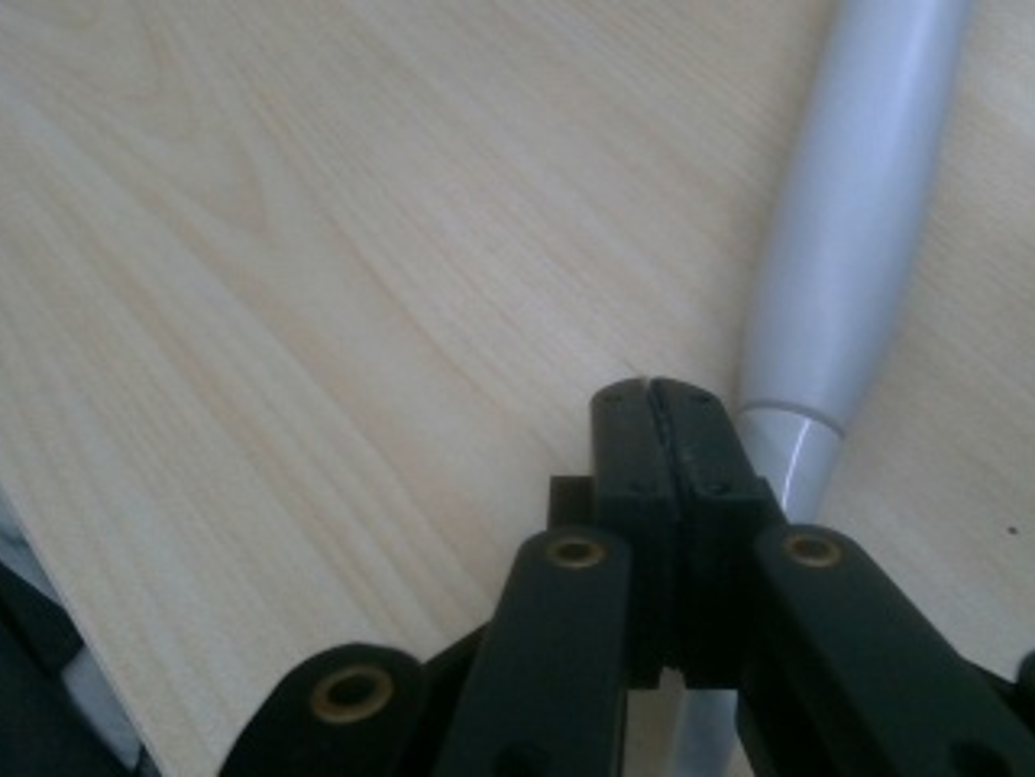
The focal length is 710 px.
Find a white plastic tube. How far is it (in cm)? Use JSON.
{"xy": [852, 244], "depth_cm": 12.1}
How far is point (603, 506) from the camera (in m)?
0.075
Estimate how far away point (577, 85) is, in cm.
15.3
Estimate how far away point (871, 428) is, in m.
0.123
